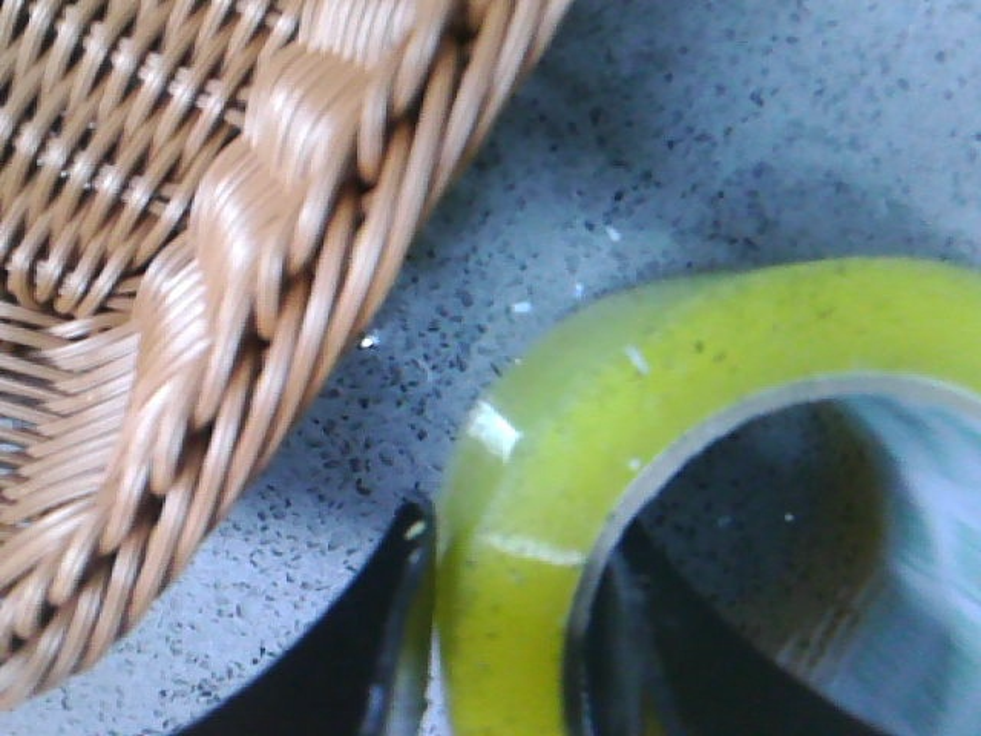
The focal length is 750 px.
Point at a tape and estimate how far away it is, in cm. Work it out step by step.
Pixel: (666, 367)
Edge pixels: (437, 621), (925, 260)
Span in the image = √((925 − 437)² + (621 − 260)²) = 607 px
Actual span ≈ 7.5 cm
Distance from the camera = focal length × actual span ÷ span in the image = 750 × 7.5 ÷ 607 = 9.3 cm
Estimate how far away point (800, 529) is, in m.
0.17
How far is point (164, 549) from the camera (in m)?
0.10
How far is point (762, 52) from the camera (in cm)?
15.4
